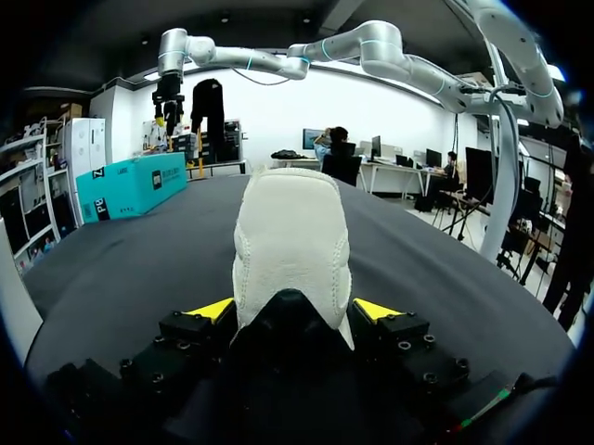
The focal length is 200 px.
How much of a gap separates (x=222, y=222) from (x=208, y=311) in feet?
0.969

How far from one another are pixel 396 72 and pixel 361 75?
3.603 meters

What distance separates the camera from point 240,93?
2631 mm

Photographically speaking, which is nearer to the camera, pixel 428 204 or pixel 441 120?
pixel 428 204

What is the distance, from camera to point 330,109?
2989 millimetres

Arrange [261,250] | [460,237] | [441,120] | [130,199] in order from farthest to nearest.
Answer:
[441,120]
[460,237]
[130,199]
[261,250]

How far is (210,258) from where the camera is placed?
0.239 meters

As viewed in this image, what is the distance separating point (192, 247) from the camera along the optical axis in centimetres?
26.5

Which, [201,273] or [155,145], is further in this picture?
[155,145]

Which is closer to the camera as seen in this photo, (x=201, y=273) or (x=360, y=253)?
(x=201, y=273)

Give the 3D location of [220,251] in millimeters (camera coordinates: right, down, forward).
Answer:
(-103, 34, 255)

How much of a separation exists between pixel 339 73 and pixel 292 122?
54.63 inches

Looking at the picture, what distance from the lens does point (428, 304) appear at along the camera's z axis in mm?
154

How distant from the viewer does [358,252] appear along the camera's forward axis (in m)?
0.258

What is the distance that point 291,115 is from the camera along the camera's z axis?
9.612 feet

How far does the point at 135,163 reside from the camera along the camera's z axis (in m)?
0.356

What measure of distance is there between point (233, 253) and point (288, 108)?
332.5 cm

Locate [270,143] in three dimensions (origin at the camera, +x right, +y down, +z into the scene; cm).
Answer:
(-41.3, -140.3, 304.6)

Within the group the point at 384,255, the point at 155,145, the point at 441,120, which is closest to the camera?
the point at 384,255

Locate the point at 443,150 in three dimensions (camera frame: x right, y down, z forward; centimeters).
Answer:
(372.6, -193.3, 361.7)

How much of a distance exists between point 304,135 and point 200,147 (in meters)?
1.750

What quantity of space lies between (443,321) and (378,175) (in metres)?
4.001

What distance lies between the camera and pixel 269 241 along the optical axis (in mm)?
95
